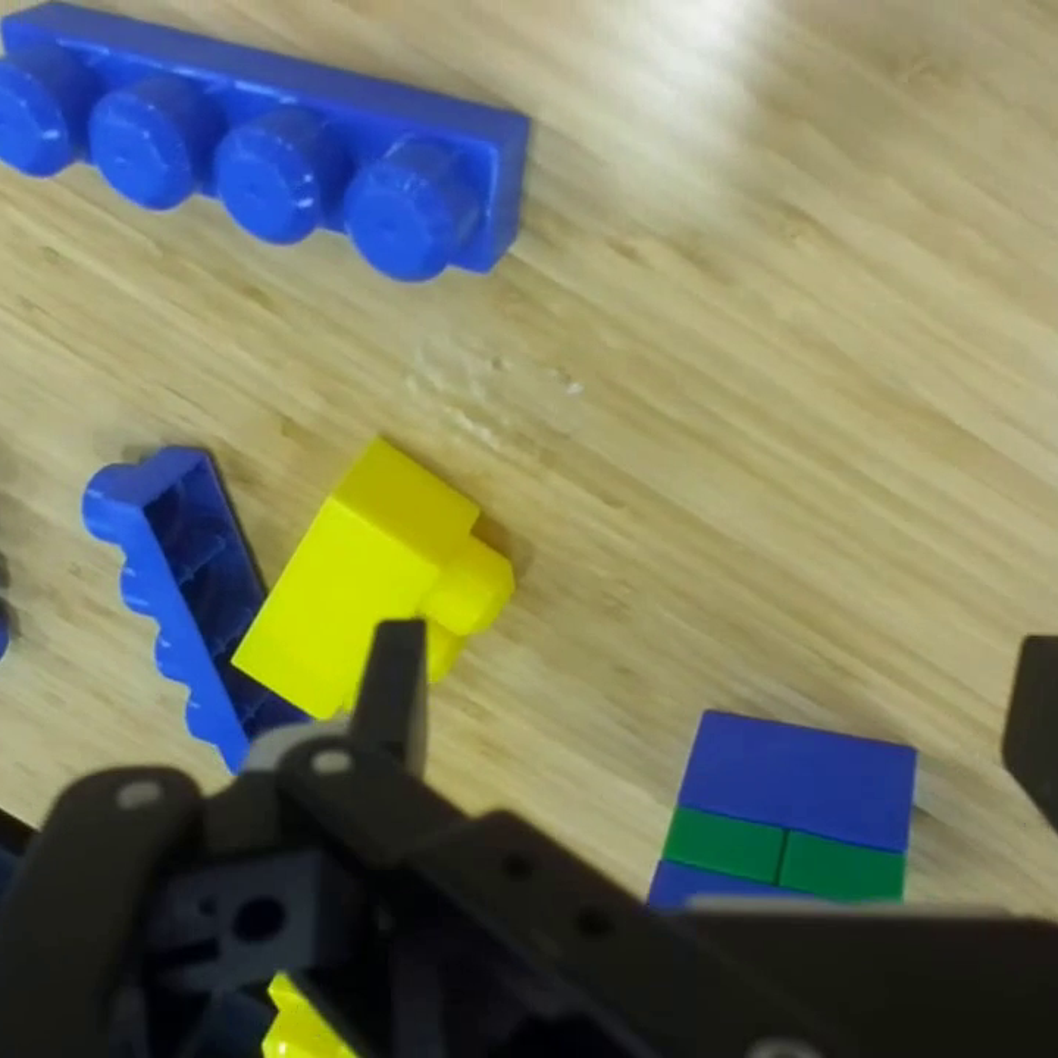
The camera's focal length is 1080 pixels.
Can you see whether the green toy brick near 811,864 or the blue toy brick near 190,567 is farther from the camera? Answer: the blue toy brick
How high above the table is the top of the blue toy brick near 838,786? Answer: 3.4 cm
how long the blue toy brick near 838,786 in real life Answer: 6.4 cm
